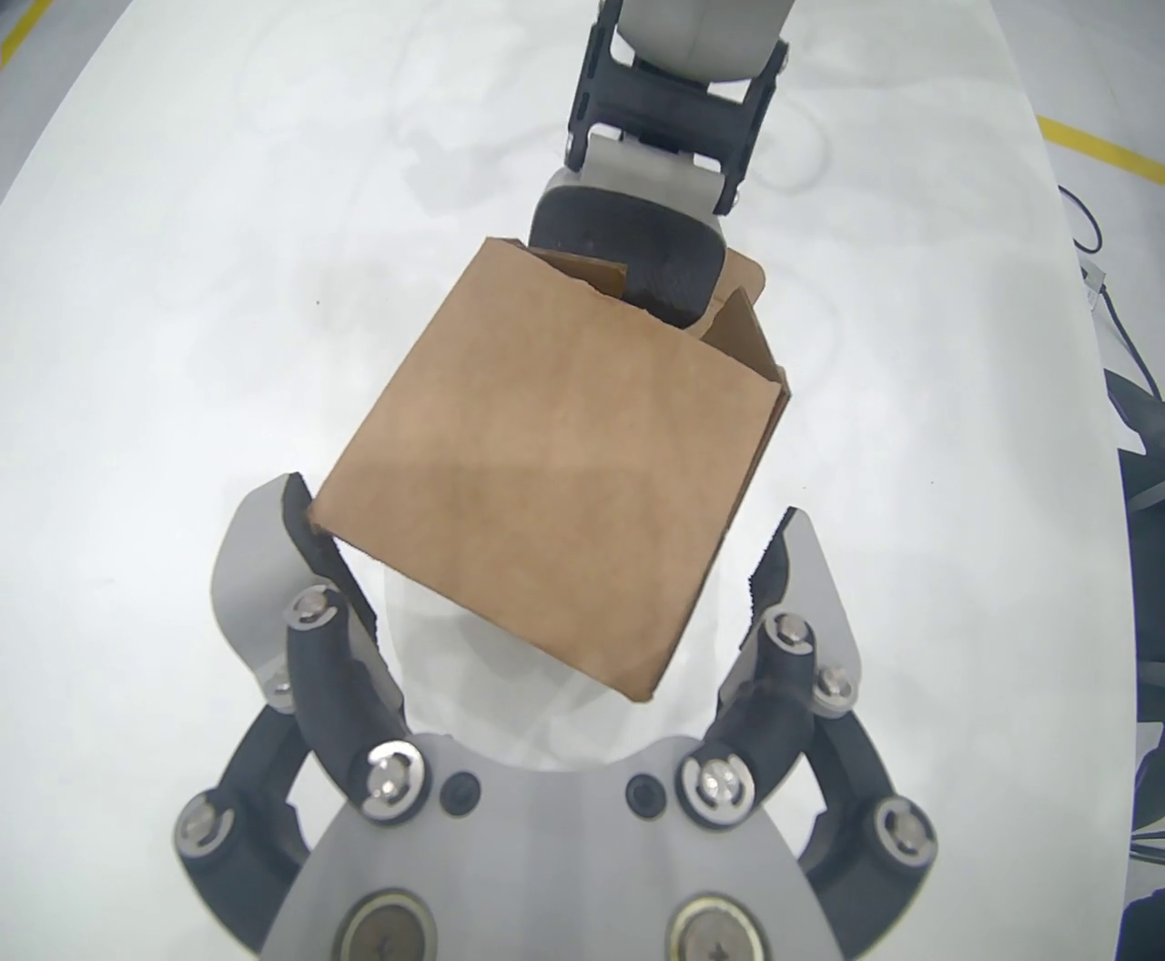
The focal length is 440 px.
To fit around the cardboard near column 556, row 459, the fingers should spread 8.3 cm.
